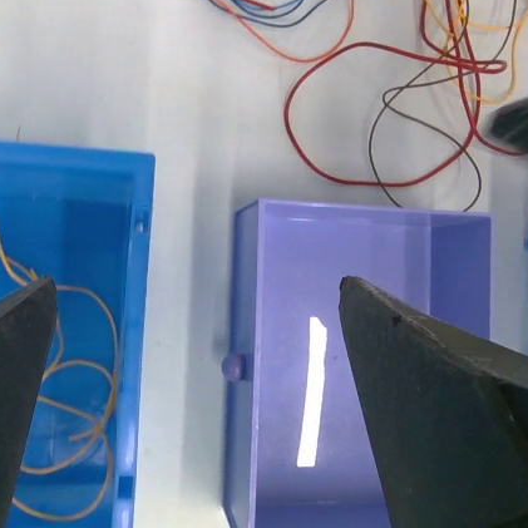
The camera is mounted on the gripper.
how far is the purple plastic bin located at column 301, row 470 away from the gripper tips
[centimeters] 28.6 cm.
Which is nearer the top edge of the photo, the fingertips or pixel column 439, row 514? The fingertips.
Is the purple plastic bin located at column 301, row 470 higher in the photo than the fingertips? No.
